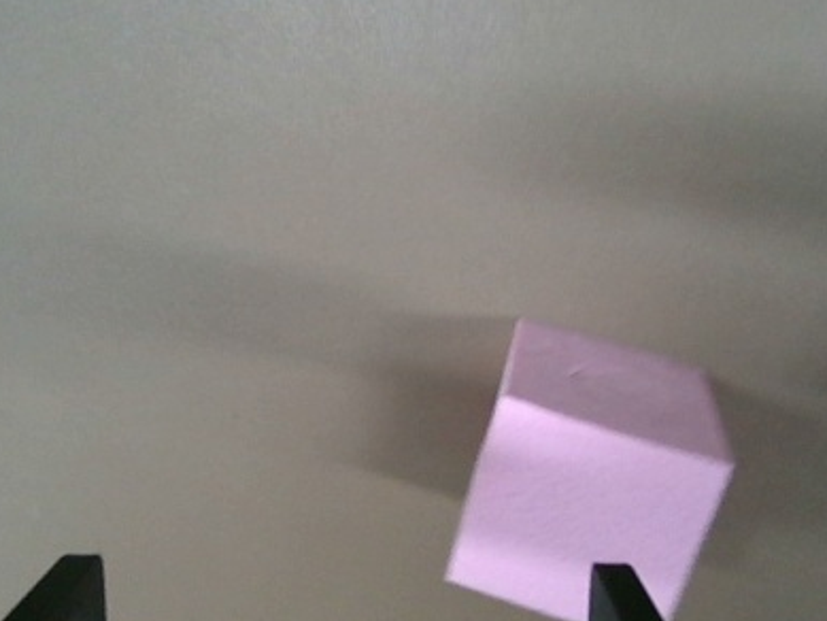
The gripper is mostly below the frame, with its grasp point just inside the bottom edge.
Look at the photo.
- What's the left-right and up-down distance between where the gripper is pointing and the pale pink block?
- Approximately 0.062 m right and 0.015 m up.
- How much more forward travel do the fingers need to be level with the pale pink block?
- The pale pink block: 0.049 m.
